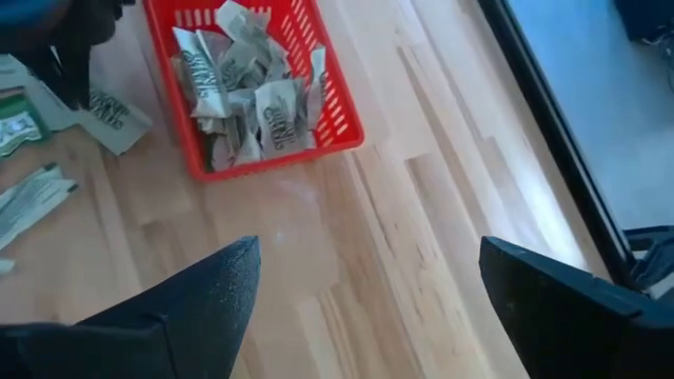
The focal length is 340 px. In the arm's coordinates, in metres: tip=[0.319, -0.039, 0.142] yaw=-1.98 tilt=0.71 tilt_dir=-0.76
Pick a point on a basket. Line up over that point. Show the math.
Basket: at (337, 125)
Spot straight below the gripper: (296, 276)
Gap right in the image: about 0.021 m
Gap up in the image: about 0.108 m
Image right, in the arm's axes = (cos(yaw), sin(yaw)) = (cos(-1.98), sin(-1.98)) = (-0.398, -0.917)
Image up, in the arm's axes = (-sin(yaw), cos(yaw)) = (0.917, -0.398)
Move = gap right * image right + gap up * image up = 0.021 * (-0.398, -0.917) + 0.108 * (0.917, -0.398) = (0.091, -0.062) m
Target = tip + move = (0.319, -0.039) + (0.091, -0.062) = (0.410, -0.101) m
Distance to move = sqrt(0.091^2 + (-0.062)^2) = 0.110 m
Lined up before moving (within 0.02 m)? 0.110 >= 0.02, so no
